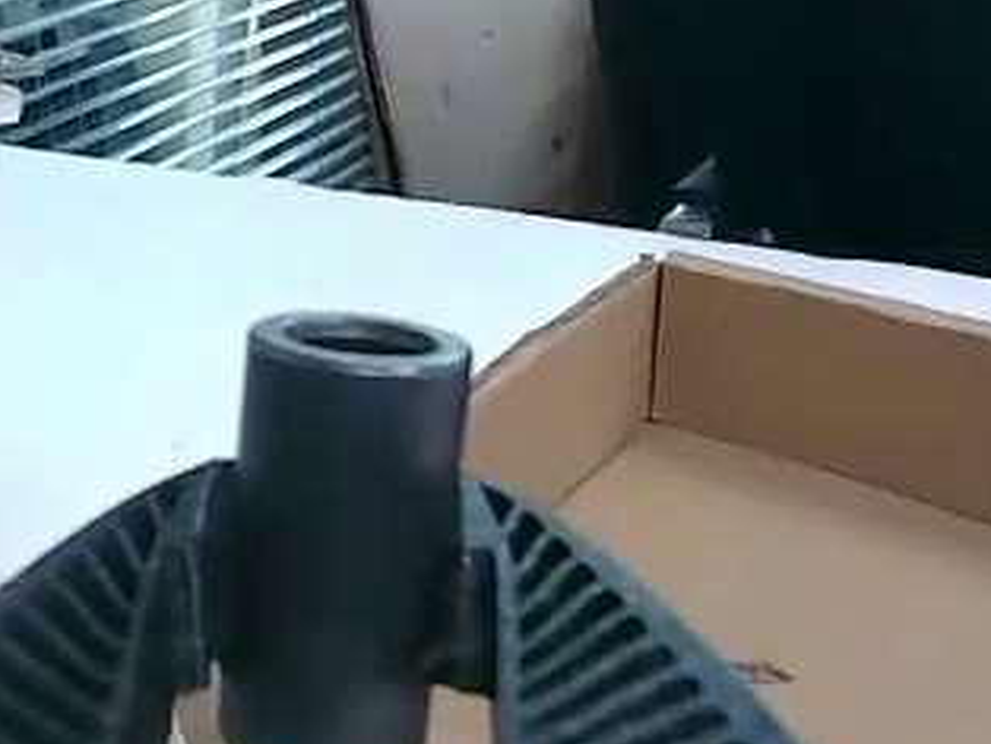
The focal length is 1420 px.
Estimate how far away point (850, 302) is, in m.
0.293
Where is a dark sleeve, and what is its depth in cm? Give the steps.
Location: (349, 438)
Opposite edges: (231, 540), (465, 556)
Apparent size = sqrt((465 - 231)^2 + (556 - 540)^2) = 235 px
Actual size: about 2.0 cm
Distance = focal length * actual size / apparent size = 1420 * 2.0 / 235 = 12.1 cm
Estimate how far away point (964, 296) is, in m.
0.408
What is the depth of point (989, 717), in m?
0.249
